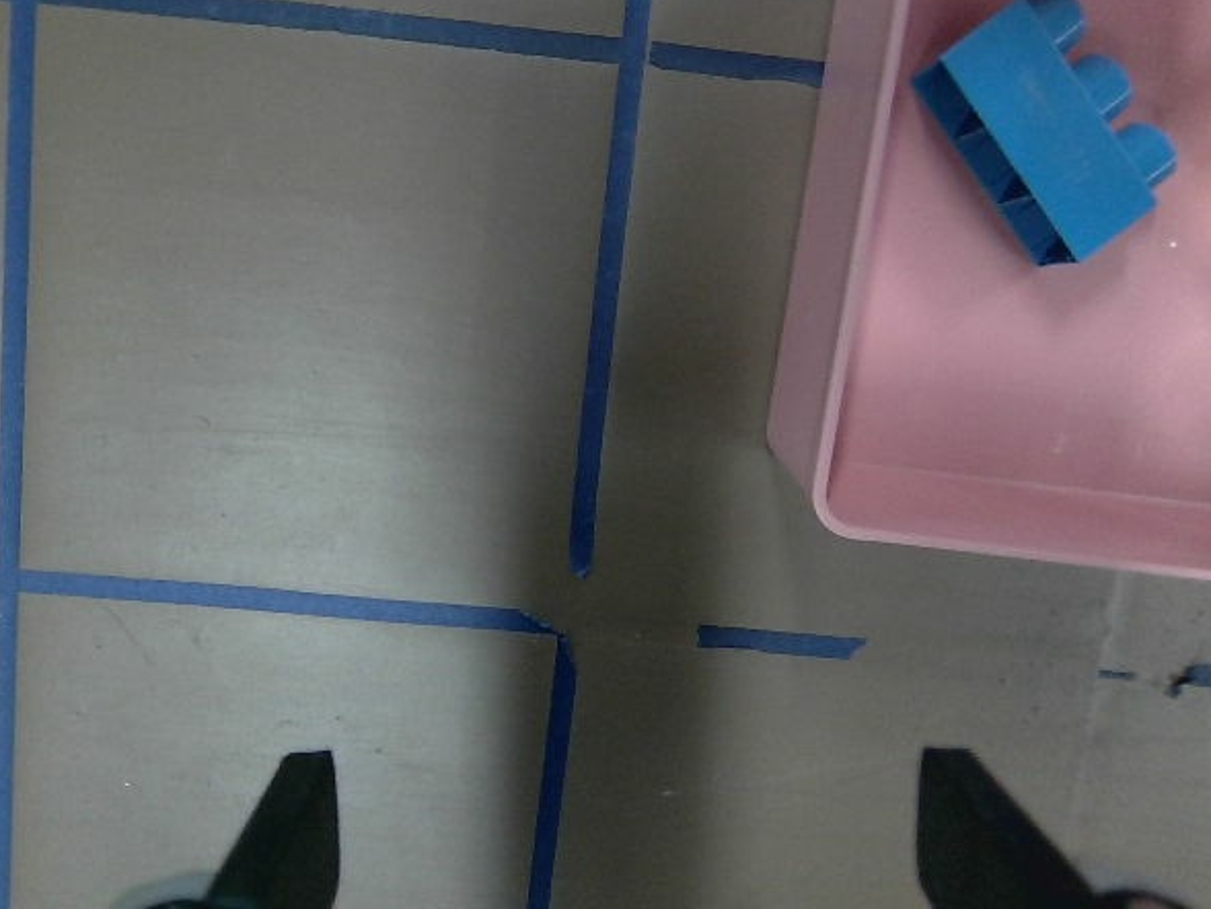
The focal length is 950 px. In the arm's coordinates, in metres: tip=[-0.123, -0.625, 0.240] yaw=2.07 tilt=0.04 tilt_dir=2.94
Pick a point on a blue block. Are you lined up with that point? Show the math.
Blue block: pixel (1072, 179)
Where the gripper would land: (578, 504)
Error right in the image ≈ 0.185 m
Error up in the image ≈ 0.127 m
Image right, in the arm's axes = (cos(yaw), sin(yaw)) = (cos(2.07), sin(2.07)) = (-0.479, 0.878)
Image up, in the arm's axes = (-sin(yaw), cos(yaw)) = (-0.878, -0.479)
Move = error right * image right + error up * image up = 0.185 * (-0.479, 0.878) + 0.127 * (-0.878, -0.479) = (-0.200, 0.102) m
New position = tip + move = (-0.123, -0.625) + (-0.200, 0.102) = (-0.323, -0.523) m
Distance to move = sqrt((-0.200)^2 + 0.102^2) = 0.225 m
Lined up (within 0.02 m)? 0.225 >= 0.02, so no
